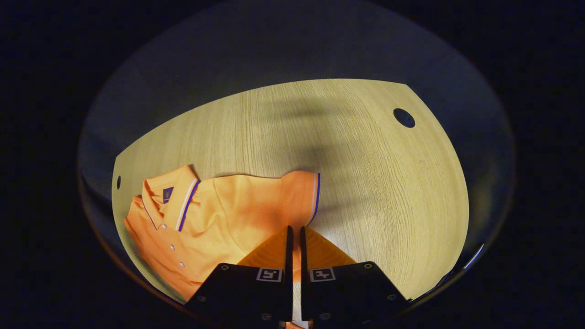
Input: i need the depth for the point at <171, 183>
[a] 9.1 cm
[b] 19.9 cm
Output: b
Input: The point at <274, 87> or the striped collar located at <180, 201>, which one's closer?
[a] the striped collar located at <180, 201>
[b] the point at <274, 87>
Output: a
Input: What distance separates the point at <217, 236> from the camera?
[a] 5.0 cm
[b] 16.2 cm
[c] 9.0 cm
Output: b
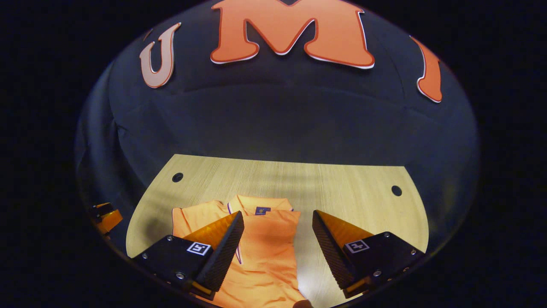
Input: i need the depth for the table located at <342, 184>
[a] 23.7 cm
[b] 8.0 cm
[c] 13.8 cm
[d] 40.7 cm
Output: d
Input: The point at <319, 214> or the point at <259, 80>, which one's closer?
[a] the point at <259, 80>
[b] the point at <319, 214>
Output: b
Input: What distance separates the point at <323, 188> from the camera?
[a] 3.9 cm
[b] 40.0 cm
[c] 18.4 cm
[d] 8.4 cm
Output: b
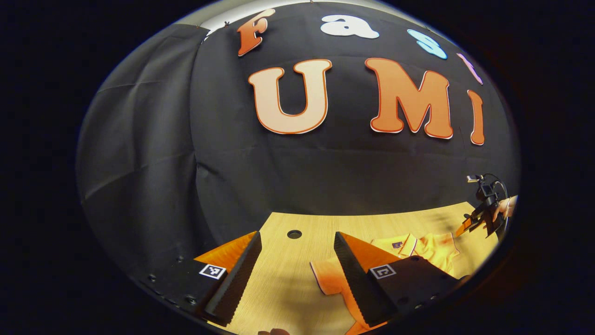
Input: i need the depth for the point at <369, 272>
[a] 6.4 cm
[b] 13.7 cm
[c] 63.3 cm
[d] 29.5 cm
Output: a
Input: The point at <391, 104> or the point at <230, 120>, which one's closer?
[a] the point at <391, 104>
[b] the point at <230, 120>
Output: a
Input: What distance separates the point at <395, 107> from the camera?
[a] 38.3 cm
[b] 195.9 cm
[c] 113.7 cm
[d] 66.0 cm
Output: a
